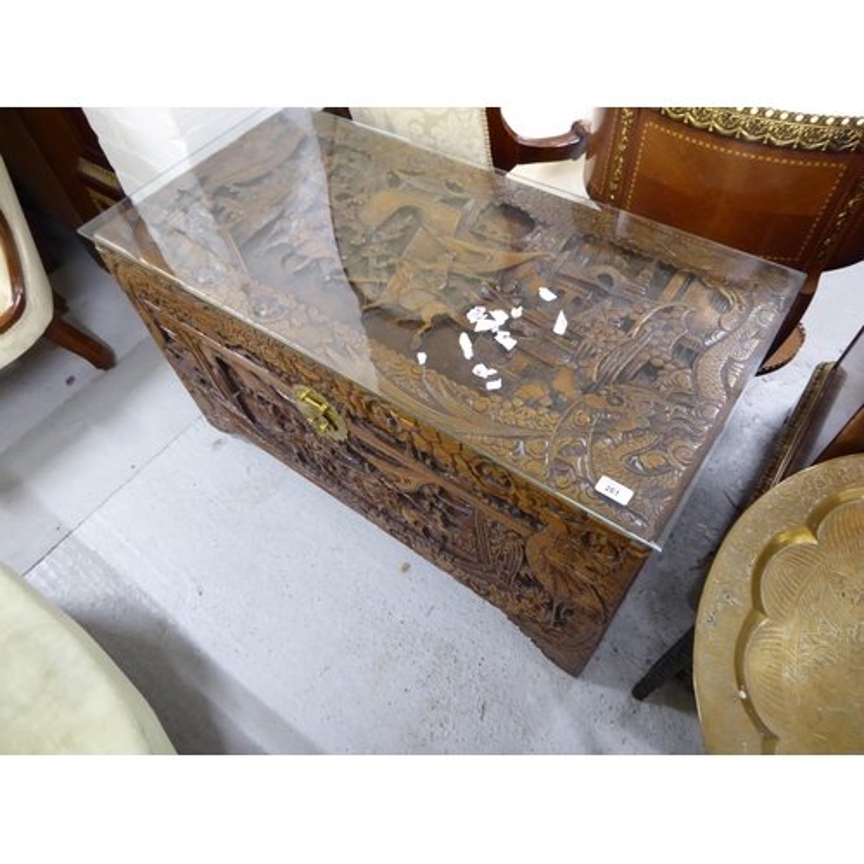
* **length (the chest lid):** 88.2cm
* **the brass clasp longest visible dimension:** 10.8cm
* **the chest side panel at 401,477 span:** 90.8cm
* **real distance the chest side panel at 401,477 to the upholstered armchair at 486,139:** 62.7cm
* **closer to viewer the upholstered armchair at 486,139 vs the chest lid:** The chest lid
